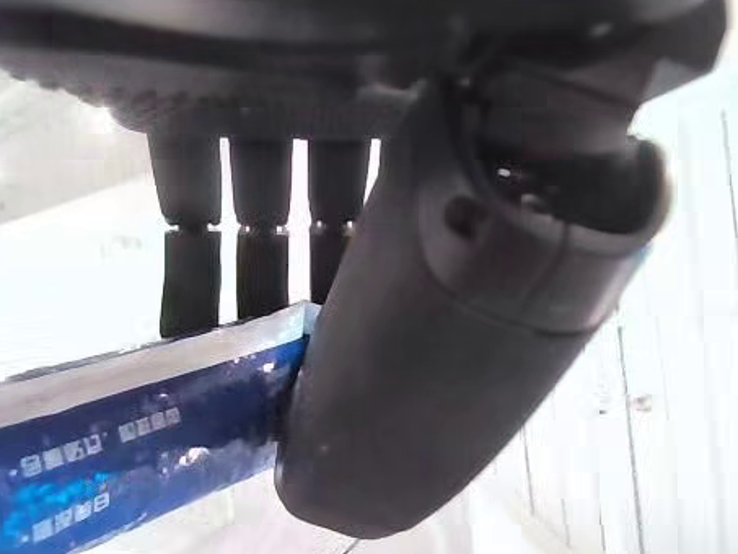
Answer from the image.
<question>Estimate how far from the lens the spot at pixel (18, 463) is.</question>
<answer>6.6 cm, roughly.</answer>
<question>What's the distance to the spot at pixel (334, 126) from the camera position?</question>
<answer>Depth: 7.6 cm.</answer>
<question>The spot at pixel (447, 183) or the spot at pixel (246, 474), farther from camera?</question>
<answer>The spot at pixel (246, 474) is farther.</answer>
